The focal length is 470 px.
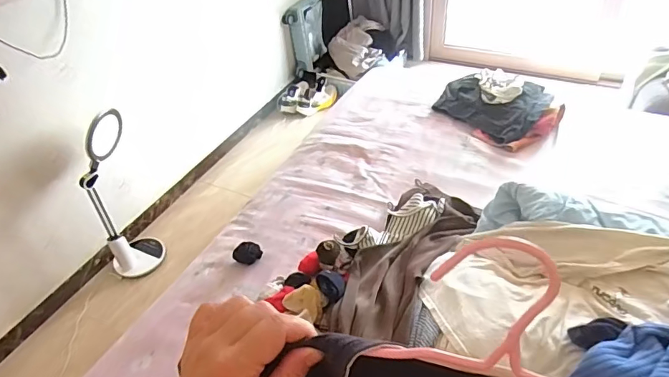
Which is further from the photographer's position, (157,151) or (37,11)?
(157,151)

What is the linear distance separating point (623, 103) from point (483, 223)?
1.210m

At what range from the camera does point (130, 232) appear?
1.885 meters

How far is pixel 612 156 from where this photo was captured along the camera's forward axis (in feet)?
4.801

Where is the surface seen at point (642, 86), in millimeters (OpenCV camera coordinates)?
(1208, -401, 1836)

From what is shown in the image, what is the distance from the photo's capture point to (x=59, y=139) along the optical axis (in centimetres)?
154.8

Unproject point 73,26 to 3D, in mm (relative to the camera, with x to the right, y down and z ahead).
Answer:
(-817, -505, 1463)

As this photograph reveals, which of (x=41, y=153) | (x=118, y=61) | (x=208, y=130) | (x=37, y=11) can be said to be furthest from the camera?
(x=208, y=130)

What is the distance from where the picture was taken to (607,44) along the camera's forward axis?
2471 mm

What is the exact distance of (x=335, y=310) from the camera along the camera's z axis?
39.55 inches

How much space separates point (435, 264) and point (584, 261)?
28.9cm

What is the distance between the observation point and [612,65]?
2.489m

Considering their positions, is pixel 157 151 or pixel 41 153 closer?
pixel 41 153

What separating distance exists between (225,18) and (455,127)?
1.182 metres

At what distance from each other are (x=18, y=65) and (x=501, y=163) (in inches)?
56.68

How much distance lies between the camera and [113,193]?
1825mm

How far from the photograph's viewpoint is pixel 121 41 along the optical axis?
5.463ft

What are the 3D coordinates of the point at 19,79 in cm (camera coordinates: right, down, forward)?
(-91.8, -31.6, 136.3)

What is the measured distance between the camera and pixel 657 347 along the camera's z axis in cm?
70.8

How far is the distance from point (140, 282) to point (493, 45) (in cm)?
219.5

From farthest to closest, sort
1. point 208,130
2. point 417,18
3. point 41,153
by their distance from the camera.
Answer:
point 417,18
point 208,130
point 41,153

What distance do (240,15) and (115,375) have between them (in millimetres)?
1650
